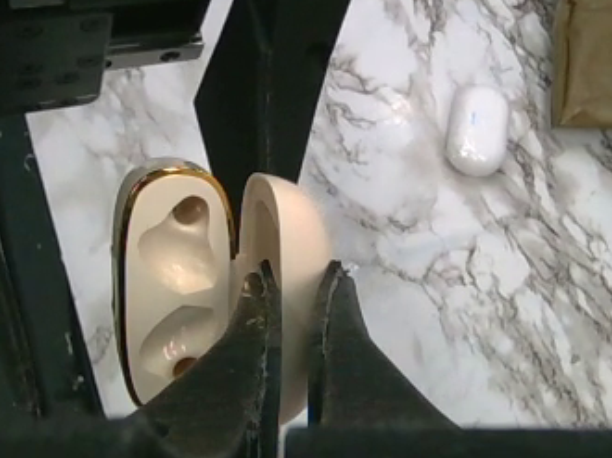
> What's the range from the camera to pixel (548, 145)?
Approximately 0.504 m.
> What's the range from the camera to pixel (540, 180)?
Approximately 0.493 m.
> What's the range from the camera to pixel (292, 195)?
Approximately 0.141 m.
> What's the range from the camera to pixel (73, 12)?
Approximately 0.167 m.
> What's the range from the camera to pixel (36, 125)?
Approximately 0.474 m.
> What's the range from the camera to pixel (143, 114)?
Approximately 0.484 m.
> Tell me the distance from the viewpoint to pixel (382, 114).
Approximately 0.501 m.
